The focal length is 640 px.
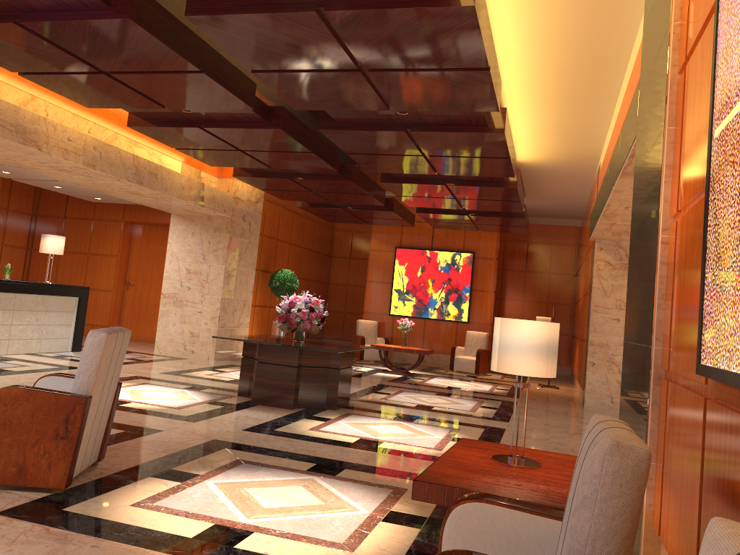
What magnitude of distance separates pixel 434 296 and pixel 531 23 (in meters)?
10.0

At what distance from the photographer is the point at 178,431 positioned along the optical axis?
5.72 metres

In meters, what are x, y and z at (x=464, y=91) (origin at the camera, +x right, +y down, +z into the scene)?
(0.85, -1.45, 5.79)

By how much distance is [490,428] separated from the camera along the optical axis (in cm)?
750

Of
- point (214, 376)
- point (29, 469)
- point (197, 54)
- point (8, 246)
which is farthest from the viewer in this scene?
point (8, 246)

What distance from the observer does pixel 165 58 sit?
5709 millimetres

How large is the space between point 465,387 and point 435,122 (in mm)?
6039

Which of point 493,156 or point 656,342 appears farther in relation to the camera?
point 493,156

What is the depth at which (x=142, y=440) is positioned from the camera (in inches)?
206

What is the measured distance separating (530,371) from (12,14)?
4945 mm

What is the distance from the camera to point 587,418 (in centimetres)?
918

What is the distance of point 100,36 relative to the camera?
5.34 m

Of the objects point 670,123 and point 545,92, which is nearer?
point 670,123

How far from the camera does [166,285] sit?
492 inches

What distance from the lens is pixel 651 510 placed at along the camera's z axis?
331 cm

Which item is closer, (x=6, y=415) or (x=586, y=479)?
(x=586, y=479)

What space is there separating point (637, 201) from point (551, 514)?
2.77 metres

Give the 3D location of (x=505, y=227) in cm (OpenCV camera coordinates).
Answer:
(295, -52, 1393)

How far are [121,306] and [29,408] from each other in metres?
11.5

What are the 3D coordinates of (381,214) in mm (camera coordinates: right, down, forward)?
(257, -795, 13803)

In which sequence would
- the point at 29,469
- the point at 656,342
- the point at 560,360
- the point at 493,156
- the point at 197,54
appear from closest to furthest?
the point at 656,342, the point at 29,469, the point at 197,54, the point at 493,156, the point at 560,360

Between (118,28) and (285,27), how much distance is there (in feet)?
4.68

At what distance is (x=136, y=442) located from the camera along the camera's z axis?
16.9ft
